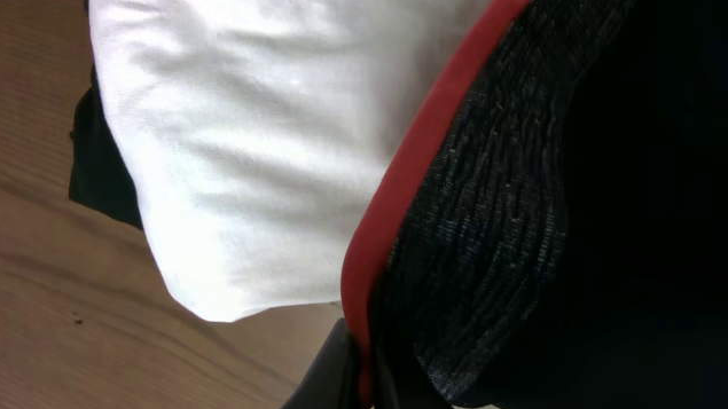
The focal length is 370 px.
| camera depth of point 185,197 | 14.1 cm |
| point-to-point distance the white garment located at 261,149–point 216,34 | 4.3 cm |
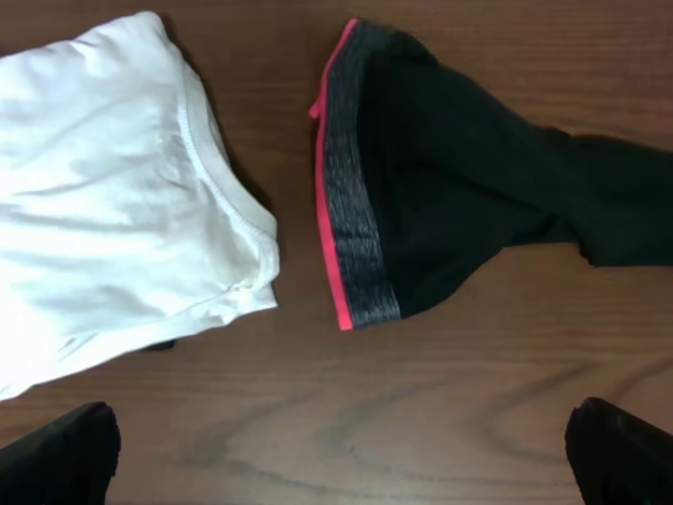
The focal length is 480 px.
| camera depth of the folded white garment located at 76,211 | 30.3 cm |
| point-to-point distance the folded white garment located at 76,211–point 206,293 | 9.6 cm |
